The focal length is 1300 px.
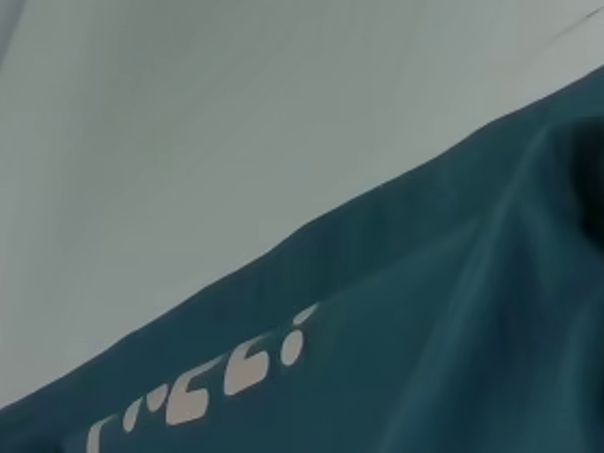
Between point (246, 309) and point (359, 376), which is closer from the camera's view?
point (359, 376)

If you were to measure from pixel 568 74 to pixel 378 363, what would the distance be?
0.118 metres

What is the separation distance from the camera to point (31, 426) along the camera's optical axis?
0.647 metres

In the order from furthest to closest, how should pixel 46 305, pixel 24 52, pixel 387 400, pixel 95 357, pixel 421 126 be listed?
pixel 24 52, pixel 46 305, pixel 95 357, pixel 421 126, pixel 387 400

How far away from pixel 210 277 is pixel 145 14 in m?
0.343

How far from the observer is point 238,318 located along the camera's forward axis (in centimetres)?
55.7

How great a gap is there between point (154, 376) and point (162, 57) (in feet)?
0.970

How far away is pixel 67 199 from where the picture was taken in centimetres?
84.0

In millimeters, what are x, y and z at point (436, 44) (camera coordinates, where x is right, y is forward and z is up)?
(55, 540, 75)

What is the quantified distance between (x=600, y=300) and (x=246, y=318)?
217mm

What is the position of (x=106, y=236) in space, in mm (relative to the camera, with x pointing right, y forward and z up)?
(-112, 746, -6)

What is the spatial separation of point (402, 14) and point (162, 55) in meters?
0.281

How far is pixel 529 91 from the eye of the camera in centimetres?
47.1

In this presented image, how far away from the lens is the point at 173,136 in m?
0.734

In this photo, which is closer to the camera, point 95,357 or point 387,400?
point 387,400

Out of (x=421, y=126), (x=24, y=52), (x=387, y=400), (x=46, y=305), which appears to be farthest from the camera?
(x=24, y=52)

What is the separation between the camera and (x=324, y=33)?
63.7cm

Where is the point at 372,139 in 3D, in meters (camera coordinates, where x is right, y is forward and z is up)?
(0.029, 0.547, 0.036)

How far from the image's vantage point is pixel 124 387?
0.601 metres

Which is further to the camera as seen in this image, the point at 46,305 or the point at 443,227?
the point at 46,305

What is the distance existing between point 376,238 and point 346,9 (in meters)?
0.163

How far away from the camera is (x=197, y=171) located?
26.87 inches

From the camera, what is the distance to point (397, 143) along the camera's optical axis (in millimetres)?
526
